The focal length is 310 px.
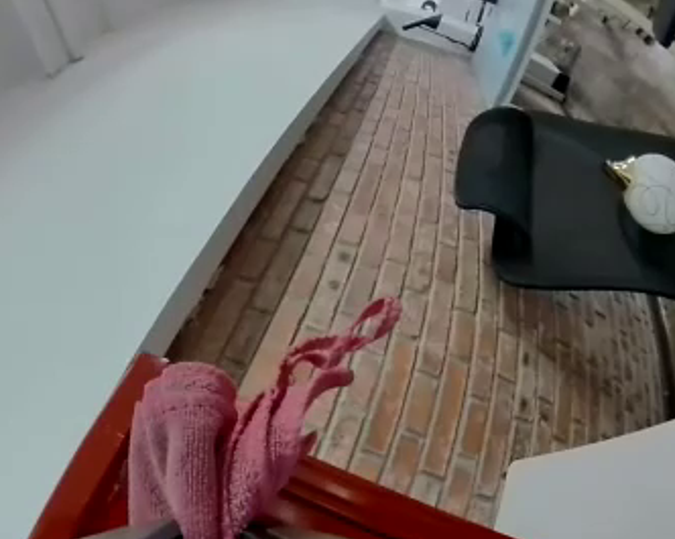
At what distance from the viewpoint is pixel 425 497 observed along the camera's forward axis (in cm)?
44.2

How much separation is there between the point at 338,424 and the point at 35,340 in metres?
0.531

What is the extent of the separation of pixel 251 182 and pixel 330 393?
0.444 metres

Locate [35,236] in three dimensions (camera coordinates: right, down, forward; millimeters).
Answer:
(-587, -116, 441)

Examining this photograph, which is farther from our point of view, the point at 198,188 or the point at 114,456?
the point at 198,188

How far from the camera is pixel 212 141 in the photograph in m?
0.700

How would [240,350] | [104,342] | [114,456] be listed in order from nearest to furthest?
[114,456] < [104,342] < [240,350]

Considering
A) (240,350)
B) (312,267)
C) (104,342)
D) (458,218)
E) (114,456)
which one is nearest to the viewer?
(114,456)

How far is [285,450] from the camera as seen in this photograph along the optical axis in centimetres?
8.8

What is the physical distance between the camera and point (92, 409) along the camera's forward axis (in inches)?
11.08

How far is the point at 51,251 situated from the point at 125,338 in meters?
0.283

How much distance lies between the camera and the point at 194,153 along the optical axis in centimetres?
66.1

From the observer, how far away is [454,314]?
26.94 inches

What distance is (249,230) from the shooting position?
704mm

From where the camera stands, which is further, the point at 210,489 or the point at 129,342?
the point at 129,342

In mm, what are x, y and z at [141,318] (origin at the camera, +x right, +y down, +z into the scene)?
(-283, 60, 384)

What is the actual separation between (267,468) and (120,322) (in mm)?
413

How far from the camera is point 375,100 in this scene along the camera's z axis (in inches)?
50.28

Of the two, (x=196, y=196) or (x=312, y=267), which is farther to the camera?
(x=312, y=267)

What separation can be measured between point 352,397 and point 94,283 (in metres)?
0.491

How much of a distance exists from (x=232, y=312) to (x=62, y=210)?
0.441 metres

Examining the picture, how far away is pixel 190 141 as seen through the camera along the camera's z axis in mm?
691

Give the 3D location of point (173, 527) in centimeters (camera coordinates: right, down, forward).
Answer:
(-4.5, 7.9, 6.2)
